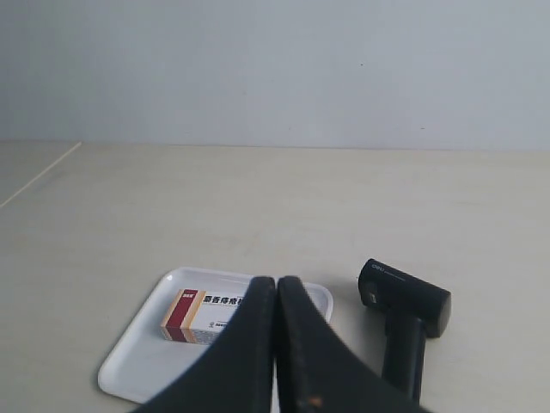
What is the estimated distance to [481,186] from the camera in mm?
651

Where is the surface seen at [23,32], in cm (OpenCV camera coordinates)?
(-52.8, -33.4, 90.3)

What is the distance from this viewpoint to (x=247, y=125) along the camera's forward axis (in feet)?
2.81

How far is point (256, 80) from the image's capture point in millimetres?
780

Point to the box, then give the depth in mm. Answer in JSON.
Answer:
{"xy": [198, 317], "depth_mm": 518}

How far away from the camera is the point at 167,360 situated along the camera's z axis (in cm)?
52.2

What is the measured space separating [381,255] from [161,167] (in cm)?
51.9

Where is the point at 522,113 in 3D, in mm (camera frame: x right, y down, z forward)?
(379, -117, 650)

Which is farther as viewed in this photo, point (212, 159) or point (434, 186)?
point (212, 159)

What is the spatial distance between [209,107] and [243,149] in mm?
111

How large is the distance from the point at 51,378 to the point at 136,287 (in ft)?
0.50

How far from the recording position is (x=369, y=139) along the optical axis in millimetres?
779

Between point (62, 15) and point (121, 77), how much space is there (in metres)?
0.15

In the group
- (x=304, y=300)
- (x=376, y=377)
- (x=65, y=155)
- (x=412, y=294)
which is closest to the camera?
(x=376, y=377)

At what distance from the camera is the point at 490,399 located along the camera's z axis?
41.0 centimetres

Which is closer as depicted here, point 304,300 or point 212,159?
point 304,300

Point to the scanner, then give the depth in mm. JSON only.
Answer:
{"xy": [404, 323], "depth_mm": 445}

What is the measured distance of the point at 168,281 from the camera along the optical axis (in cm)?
62.2

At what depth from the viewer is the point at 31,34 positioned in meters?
0.90

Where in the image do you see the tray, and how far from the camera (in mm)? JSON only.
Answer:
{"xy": [130, 371], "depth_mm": 521}
